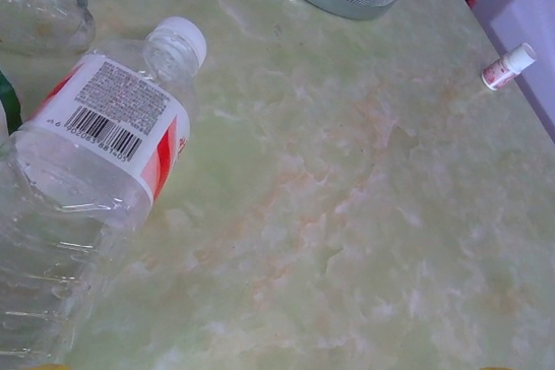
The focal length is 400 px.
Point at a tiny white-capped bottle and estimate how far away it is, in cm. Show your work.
Pixel: (506, 67)
Opposite edges: (501, 56), (516, 76)
Apparent span = √((516 − 501)² + (76 − 56)²) = 25 px
Real span ≈ 3.0 cm
Distance = focal length × real span / apparent span = 400 × 3.0 / 25 = 48.0 cm
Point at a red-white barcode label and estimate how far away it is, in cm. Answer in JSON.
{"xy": [113, 114], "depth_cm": 16.9}
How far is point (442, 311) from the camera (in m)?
0.308
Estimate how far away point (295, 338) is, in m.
0.241
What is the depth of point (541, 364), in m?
0.341
